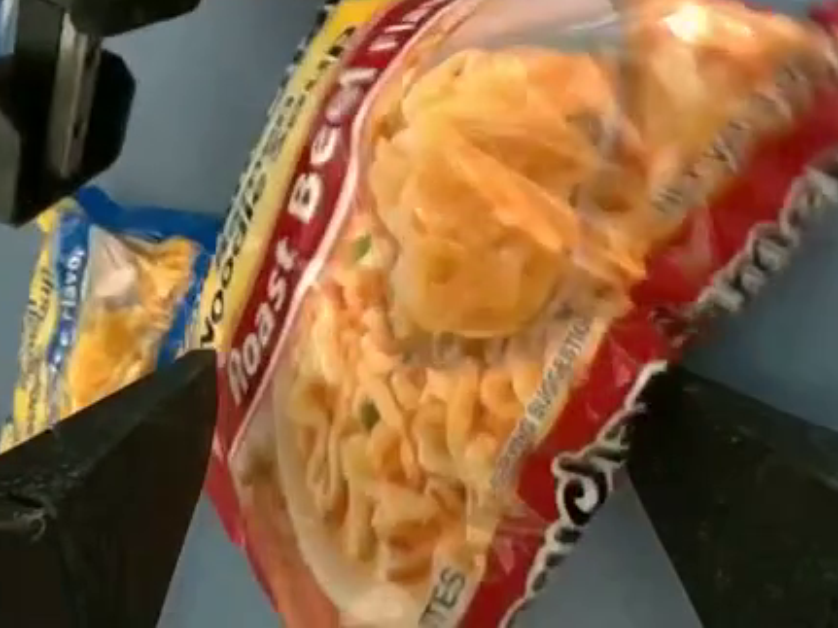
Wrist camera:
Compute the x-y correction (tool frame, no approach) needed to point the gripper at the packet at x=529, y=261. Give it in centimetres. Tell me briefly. Approximately 1.0 cm to the right and 2.9 cm up.
